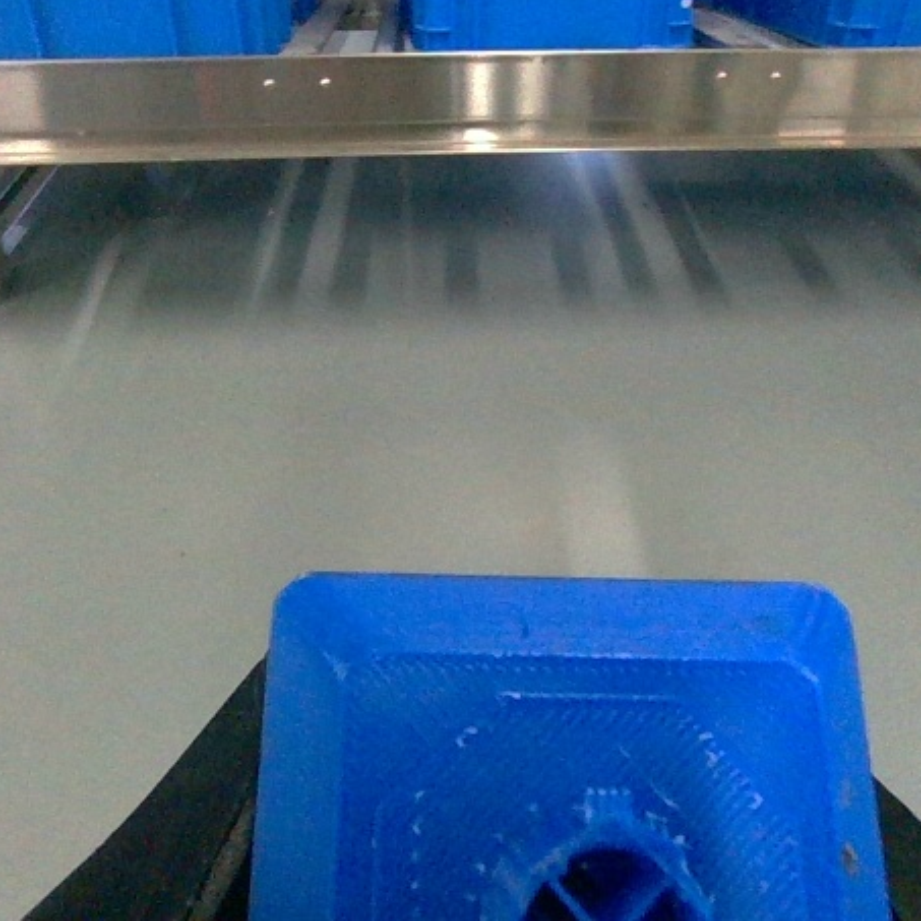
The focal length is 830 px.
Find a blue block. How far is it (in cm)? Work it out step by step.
Pixel: (495, 749)
Edges: (263, 748), (865, 748)
Size in the image = 865 - 263 = 602 px
Actual size ≈ 4.7 cm
Distance from the camera = focal length * actual size / size in the image = 830 * 4.7 / 602 = 6.5 cm
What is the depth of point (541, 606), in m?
0.066
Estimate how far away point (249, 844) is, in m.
0.063
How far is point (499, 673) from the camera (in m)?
0.062
